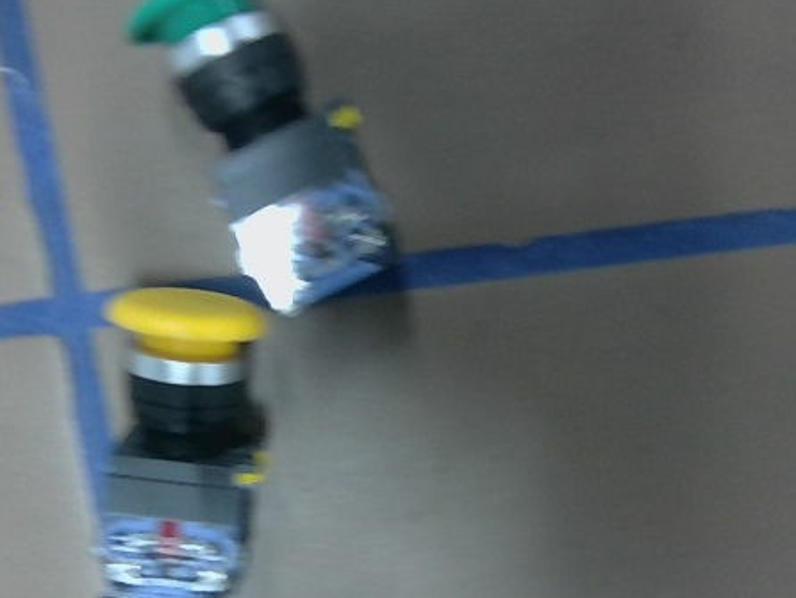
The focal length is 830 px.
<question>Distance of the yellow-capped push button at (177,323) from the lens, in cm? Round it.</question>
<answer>Roughly 21 cm</answer>
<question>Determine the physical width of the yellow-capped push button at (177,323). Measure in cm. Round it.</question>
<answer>Roughly 2 cm</answer>
